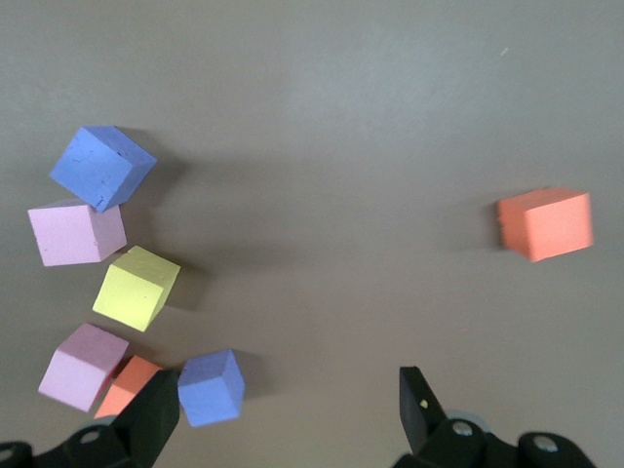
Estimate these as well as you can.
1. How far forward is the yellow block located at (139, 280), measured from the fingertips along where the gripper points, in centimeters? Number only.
22.7
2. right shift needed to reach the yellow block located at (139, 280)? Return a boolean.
False
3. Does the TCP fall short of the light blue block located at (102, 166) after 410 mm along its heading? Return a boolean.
False
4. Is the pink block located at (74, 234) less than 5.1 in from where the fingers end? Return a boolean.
False
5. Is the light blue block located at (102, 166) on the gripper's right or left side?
left
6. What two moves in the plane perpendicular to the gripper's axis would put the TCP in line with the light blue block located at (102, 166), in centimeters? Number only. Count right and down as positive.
-19.1, -10.3
